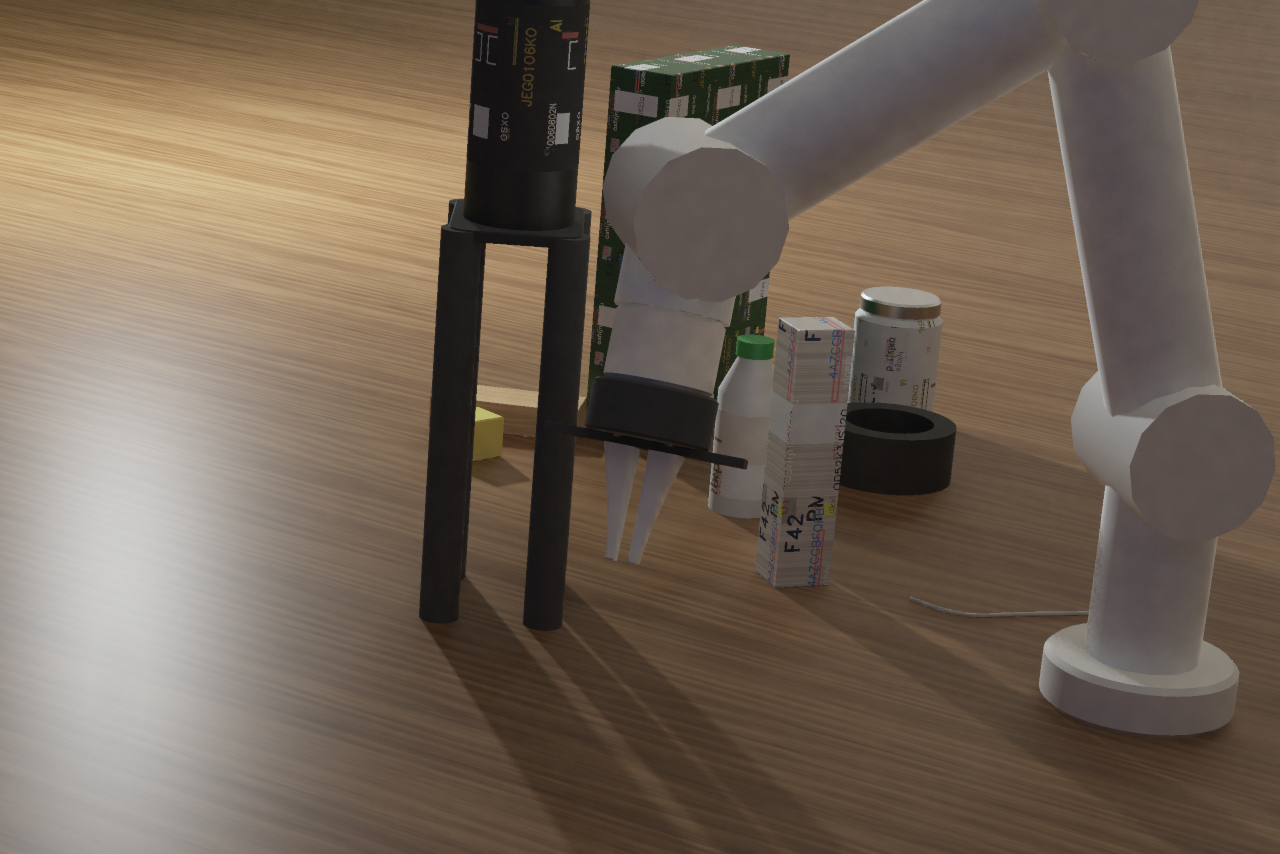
Is it the case that the bottle at (743,429) is closer to the camera than the spot at pixel (1004,695)? (yes/no) Answer: no
What's the camera's distance to the jar at (896,347) (metres)? Answer: approximately 2.34m
At what distance from the camera does the box at (804,451) appear (metres)? Answer: approximately 1.92m
What's the camera's distance to the spot at pixel (860,341) (metres)? Answer: approximately 2.36m
Does the gap between the lens and the spot at pixel (425,603) exceed 1m? (yes/no) Answer: yes
distance camera the spot at pixel (891,270)
Use metres. Answer: approximately 3.04m
Depth-wise, the spot at pixel (732,480) or the spot at pixel (868,122): which comes first? Answer: the spot at pixel (868,122)
